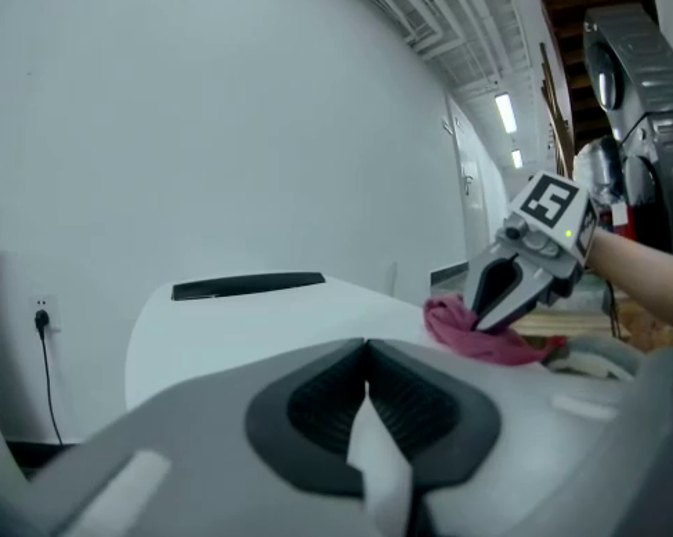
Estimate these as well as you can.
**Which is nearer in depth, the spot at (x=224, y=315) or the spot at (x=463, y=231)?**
The spot at (x=224, y=315).

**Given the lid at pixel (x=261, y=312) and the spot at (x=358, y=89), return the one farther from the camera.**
The spot at (x=358, y=89).

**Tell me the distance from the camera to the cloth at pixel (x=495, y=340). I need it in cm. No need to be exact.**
17 centimeters.

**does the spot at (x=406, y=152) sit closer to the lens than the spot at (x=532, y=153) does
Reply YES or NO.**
YES.

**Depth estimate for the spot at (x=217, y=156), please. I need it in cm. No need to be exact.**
53 centimeters.

